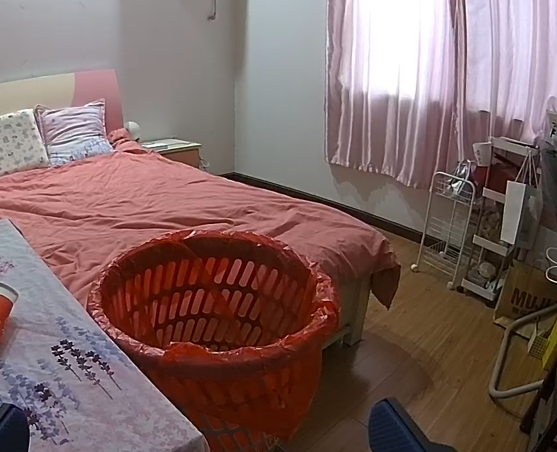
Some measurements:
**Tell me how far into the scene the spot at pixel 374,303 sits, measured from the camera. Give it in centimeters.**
181.6 cm

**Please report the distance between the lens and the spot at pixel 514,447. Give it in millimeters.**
1028 mm

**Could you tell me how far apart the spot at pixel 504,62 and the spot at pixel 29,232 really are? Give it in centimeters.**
238.6 cm

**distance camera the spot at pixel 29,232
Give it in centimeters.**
120.6 cm

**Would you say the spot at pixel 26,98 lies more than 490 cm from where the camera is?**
no

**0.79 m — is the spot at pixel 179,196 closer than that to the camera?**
no

